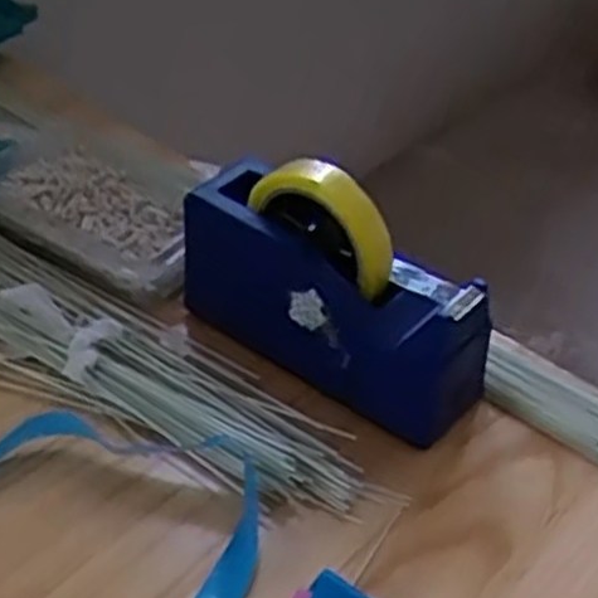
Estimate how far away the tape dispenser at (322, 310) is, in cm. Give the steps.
Endpoints: (183, 219), (483, 381)
Physical size ≈ 21.2 cm
Size in the image = √((483 - 183)² + (381 - 219)²) = 341 px
Focal length ≈ 970 px
Distance from the camera = focal length · physical size / size in the image = 970 · 21.2 / 341 = 60.3 cm
